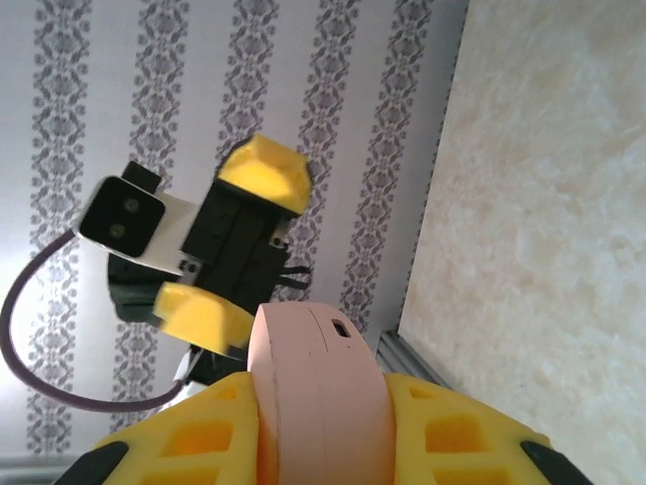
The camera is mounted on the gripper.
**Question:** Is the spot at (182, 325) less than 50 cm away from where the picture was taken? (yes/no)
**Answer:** yes

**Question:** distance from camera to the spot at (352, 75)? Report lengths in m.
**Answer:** 0.700 m

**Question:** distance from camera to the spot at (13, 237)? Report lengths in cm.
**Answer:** 62.9 cm

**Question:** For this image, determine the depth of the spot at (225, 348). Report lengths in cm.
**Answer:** 21.3 cm

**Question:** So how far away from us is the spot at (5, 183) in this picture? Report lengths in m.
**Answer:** 0.609 m

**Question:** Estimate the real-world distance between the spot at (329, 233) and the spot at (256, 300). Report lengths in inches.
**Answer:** 19.7 in

